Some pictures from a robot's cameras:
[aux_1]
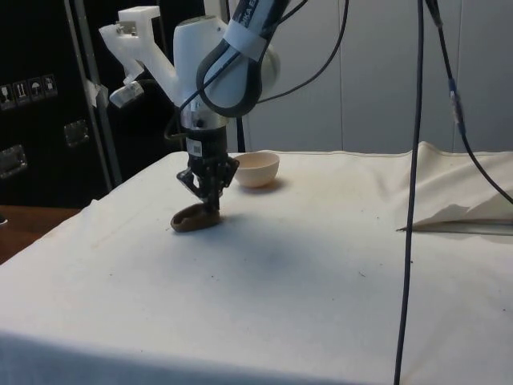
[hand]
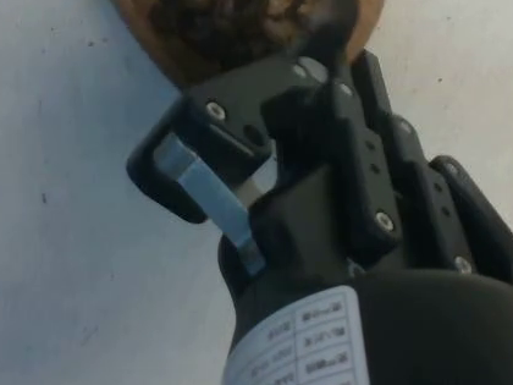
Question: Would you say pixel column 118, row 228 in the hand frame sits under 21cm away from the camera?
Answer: no

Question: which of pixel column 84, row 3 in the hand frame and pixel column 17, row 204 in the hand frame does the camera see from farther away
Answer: The farther one is pixel column 17, row 204 in the hand frame.

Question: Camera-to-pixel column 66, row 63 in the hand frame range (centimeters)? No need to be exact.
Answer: 27cm.

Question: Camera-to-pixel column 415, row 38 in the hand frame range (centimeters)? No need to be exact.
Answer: That's 27cm.

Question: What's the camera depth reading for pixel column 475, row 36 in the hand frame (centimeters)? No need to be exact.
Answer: Pixel column 475, row 36 in the hand frame sits about 27cm away.

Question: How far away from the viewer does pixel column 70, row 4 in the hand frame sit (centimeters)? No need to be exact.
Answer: Roughly 25cm.

